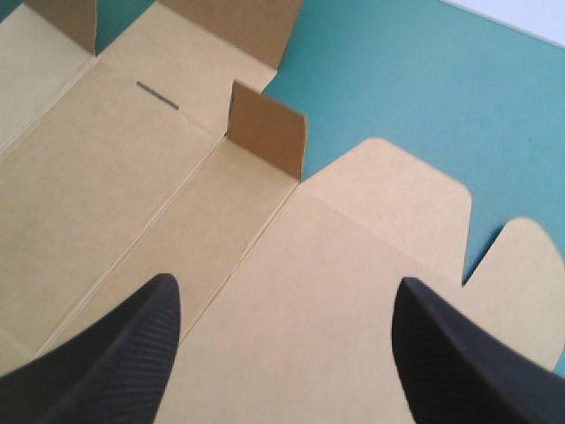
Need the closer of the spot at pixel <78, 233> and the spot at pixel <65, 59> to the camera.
spot at pixel <78, 233>
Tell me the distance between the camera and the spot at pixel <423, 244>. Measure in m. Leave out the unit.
0.438
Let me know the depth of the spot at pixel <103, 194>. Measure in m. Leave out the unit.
0.447
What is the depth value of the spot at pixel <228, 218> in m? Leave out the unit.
0.442
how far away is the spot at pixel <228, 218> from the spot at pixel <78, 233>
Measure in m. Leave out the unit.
0.147
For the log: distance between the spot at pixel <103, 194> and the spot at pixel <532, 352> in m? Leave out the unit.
0.437
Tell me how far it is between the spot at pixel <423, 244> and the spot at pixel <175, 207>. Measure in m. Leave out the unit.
0.253
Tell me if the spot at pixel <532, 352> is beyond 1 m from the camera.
No
